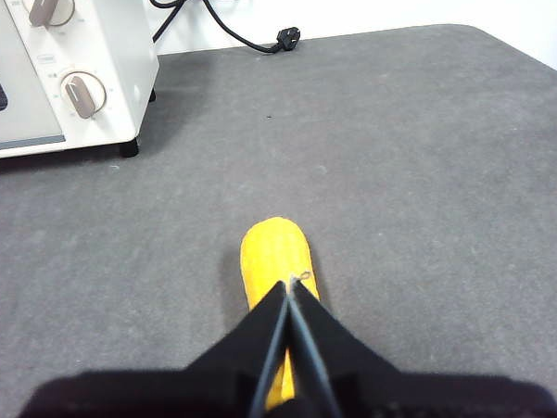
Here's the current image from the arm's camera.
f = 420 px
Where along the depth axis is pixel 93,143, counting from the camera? about 399 mm
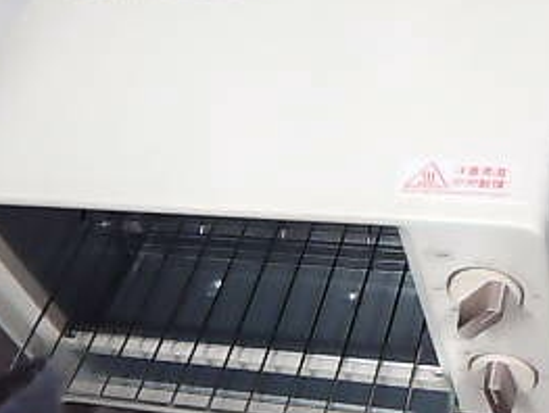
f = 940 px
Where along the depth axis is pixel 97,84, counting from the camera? about 564 mm
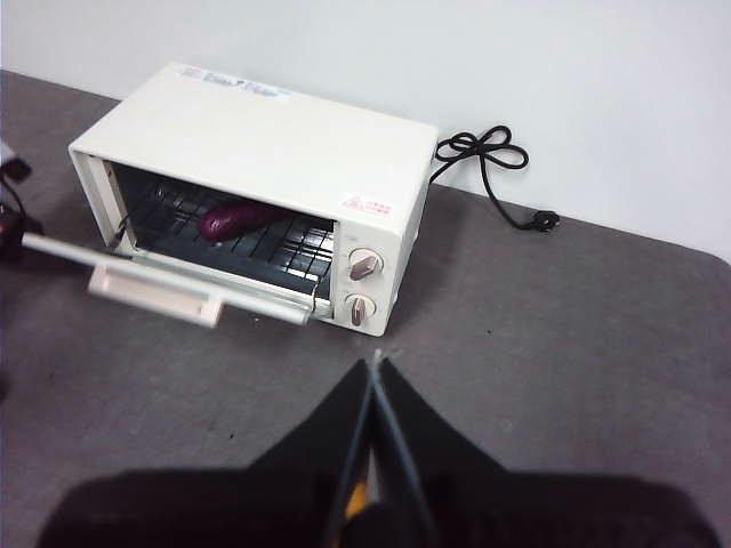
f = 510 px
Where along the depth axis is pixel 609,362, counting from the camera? about 679 mm
